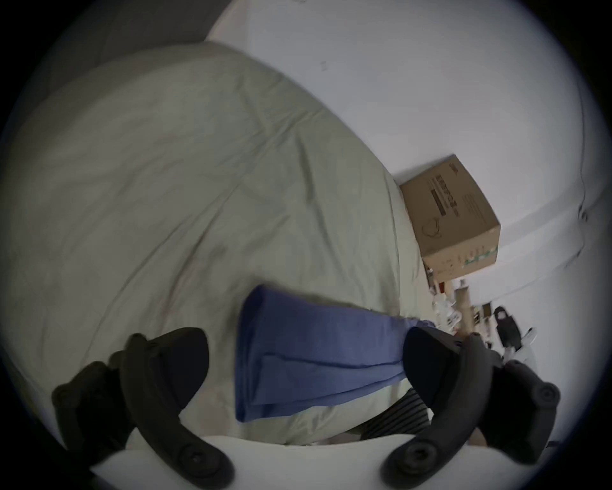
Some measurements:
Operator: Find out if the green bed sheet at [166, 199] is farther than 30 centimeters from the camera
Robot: No
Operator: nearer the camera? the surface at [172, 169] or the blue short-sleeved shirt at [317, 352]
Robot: The surface at [172, 169]
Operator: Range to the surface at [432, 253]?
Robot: About 82.7 centimeters
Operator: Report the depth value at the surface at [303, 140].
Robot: About 37.1 centimeters
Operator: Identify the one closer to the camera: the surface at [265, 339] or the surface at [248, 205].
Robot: The surface at [265, 339]
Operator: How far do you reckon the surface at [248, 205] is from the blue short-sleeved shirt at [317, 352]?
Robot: About 20.2 centimeters
